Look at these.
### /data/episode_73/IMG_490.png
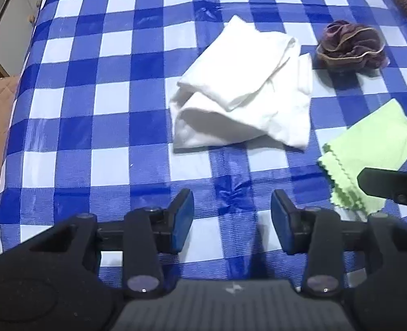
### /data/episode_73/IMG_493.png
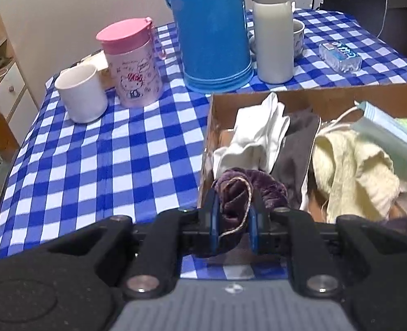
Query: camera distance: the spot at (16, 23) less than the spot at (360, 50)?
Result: Nope.
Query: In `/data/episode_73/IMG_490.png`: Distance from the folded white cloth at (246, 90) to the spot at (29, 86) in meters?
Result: 0.183 metres.
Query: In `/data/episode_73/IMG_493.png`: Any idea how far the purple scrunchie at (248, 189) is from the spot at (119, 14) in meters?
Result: 1.181 metres.
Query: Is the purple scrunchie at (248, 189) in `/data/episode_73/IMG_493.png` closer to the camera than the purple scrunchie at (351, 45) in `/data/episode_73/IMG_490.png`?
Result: Yep.
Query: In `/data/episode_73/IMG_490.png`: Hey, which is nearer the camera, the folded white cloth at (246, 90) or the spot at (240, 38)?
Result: The folded white cloth at (246, 90).
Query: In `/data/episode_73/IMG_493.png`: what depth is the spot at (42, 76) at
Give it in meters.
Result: 1.201 metres.
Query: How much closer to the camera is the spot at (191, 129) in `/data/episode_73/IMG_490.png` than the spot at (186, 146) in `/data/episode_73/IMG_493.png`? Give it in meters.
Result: 0.245 metres.
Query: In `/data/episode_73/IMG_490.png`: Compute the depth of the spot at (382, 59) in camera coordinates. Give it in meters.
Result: 0.224 metres.
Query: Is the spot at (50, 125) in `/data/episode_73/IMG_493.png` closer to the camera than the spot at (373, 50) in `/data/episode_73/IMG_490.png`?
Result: Nope.
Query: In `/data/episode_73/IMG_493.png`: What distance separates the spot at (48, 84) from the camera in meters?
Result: 0.694 metres.
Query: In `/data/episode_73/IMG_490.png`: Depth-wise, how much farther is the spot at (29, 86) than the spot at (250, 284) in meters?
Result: 0.163 metres.
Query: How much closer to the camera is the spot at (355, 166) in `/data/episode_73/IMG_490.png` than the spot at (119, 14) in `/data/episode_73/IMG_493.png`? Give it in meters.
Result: 0.887 metres.
